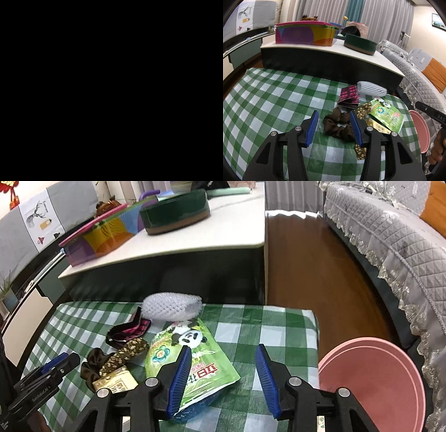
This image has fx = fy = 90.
Question: What's the distance to the colourful box at column 305, row 34 from the camera position?
Answer: 22.9 cm.

Question: Find the difference in distance from the camera, the spot at pixel column 402, row 91 versus the dark pink-patterned wrapper at column 349, row 96.
Answer: 53.3 cm.

Question: What's nearer the camera in this picture, the green panda bag at column 387, row 114 or the dark green round tin at column 360, row 43?
Answer: The green panda bag.

Question: Find the distance between the spot at pixel column 370, row 129 and the camera.
Answer: 7.2 cm.

Question: Work out how far the green checked tablecloth at column 269, row 97 is from the camera's viewpoint.
Answer: 18.3 cm.

Question: the spot at pixel column 354, row 50 further than 50 cm from cam
Answer: No.

Question: How much distance separates the camera from the spot at pixel column 369, row 46?
Answer: 27.5 cm.

